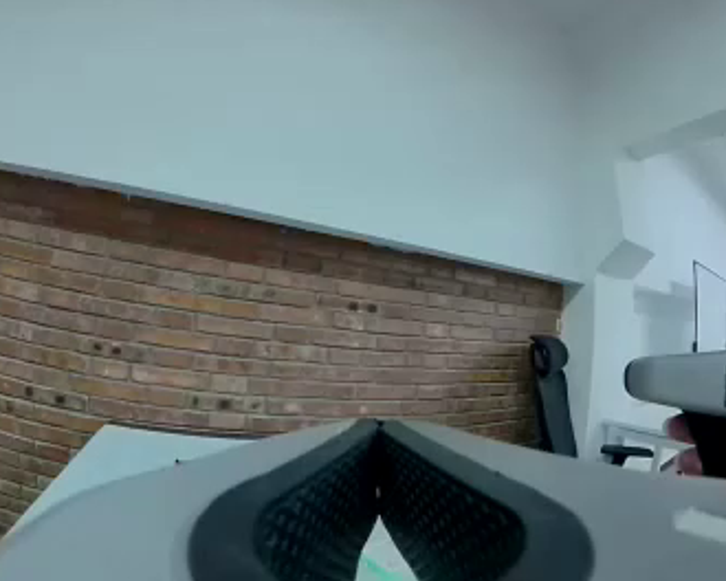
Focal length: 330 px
Comparing how far pixel column 249, row 340 and pixel column 414, row 320 are from the camera, the nearer is pixel column 249, row 340.
The real-world distance between pixel column 344, row 403 and pixel column 414, row 320 is approximately 0.390 metres.
In camera coordinates, pixel column 597, row 205 has a depth of 1.387 metres.
Judging by eye, pixel column 524, row 139 is 1.320 metres from the camera.
The camera sees pixel column 344, row 403 at a depth of 1.101 metres.
Pixel column 361, row 342 sits 1.135 metres from the camera.
